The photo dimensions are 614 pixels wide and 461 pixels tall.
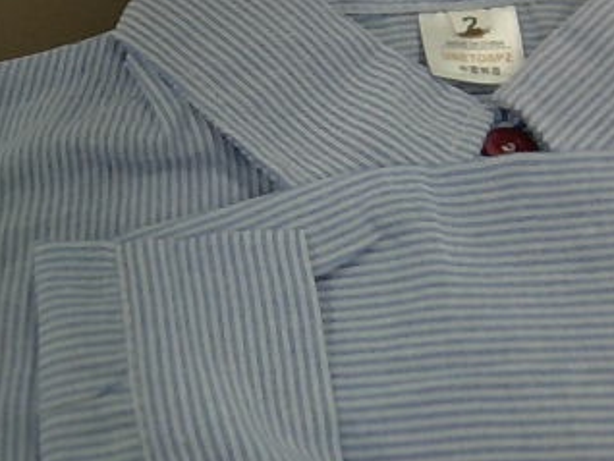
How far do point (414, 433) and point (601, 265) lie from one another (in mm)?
58

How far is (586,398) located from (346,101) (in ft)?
0.292

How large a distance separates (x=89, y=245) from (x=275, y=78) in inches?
2.54

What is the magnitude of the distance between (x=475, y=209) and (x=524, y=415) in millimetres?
49

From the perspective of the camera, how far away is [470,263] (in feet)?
0.683

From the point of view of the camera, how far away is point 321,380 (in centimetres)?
19.7

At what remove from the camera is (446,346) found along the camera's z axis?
0.200m

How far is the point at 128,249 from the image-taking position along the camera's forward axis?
21.1 cm

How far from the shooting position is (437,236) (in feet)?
0.686

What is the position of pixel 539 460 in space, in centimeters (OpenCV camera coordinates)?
(4.7, 4.6, 18.9)

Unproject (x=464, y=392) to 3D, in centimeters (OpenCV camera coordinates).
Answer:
(3.3, 3.4, 19.5)

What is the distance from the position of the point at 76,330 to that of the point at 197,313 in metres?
0.028

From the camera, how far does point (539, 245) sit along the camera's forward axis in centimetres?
21.1

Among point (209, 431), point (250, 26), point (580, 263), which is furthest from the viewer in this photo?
point (250, 26)

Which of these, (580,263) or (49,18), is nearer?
(580,263)

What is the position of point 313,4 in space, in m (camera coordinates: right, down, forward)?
(0.002, -0.061, 0.239)

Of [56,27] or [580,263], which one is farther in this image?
[56,27]

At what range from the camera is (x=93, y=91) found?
9.34 inches

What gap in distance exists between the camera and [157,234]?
0.215 meters

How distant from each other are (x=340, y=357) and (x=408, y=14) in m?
0.101

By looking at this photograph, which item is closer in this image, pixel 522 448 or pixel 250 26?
pixel 522 448

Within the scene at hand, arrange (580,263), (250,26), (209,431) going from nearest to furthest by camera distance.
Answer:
(209,431) < (580,263) < (250,26)

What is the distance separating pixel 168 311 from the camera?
7.98 inches
